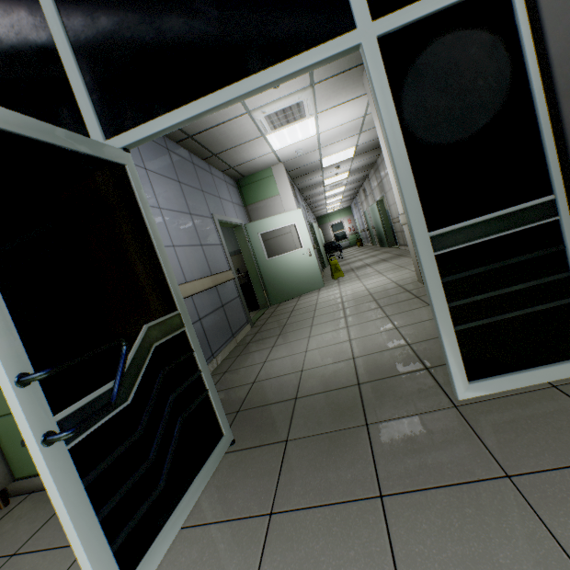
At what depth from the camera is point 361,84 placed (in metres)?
4.67

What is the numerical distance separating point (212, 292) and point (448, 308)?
339 centimetres

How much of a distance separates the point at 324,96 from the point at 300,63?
145 inches

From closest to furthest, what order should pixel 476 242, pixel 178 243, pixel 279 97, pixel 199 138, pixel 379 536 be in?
pixel 379 536
pixel 476 242
pixel 178 243
pixel 279 97
pixel 199 138

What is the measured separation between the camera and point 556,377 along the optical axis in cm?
158

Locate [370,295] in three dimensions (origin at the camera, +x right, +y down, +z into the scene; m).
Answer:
(1.45, 0.17, 4.95)

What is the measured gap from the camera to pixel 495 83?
1.44 meters

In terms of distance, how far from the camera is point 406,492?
48.0 inches

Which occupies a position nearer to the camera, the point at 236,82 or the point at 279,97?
the point at 236,82

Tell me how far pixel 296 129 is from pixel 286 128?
0.28 metres

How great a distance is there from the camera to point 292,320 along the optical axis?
500cm

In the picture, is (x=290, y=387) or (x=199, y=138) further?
(x=199, y=138)

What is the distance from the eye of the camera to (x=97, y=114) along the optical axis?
1.77 meters

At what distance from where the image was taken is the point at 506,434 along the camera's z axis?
4.39 feet

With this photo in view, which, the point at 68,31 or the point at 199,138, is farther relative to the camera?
the point at 199,138

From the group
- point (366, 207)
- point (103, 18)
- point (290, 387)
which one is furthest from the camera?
point (366, 207)

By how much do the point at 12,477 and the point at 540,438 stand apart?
3.30 meters

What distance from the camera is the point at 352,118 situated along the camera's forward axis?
593cm

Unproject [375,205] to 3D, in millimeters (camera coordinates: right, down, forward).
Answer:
(3906, -3442, 12656)

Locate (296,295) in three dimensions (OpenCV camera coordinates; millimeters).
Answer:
(282, 254, 7231)

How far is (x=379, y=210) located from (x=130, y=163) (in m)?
12.1

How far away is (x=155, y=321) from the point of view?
1637 mm

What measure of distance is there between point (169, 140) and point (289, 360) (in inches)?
147
